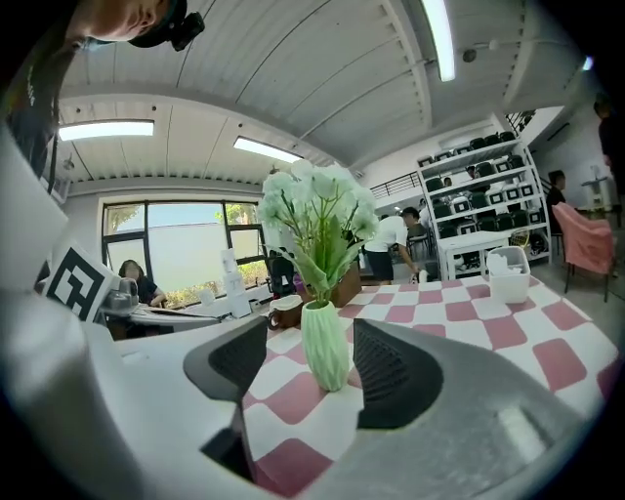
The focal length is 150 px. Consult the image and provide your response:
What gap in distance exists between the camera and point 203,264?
2658 mm

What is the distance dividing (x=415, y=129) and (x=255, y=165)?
3258mm

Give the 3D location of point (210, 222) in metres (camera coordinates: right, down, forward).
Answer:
(-2.180, -0.541, 2.876)

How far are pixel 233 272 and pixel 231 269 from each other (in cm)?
9.1

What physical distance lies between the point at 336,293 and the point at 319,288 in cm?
29.5

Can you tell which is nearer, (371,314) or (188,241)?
(371,314)

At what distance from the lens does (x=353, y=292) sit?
1.582ft

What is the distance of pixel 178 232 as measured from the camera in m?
2.373

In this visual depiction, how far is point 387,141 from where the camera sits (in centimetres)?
243.5

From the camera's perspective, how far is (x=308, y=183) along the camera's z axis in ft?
0.426

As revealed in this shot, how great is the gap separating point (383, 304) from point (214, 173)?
3.385 meters

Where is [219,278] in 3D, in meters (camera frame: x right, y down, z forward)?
(-1.931, 0.690, 2.840)

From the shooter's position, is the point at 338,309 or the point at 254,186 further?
the point at 254,186

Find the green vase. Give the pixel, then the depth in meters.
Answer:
(325,345), 0.143 meters

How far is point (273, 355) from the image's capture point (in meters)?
0.250

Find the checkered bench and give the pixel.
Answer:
(488, 328)

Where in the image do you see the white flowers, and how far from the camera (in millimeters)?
[315, 207], 147 millimeters

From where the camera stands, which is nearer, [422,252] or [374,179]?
[422,252]

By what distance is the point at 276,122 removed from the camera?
1.669 m

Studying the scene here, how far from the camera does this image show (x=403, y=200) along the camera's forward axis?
6.045 m
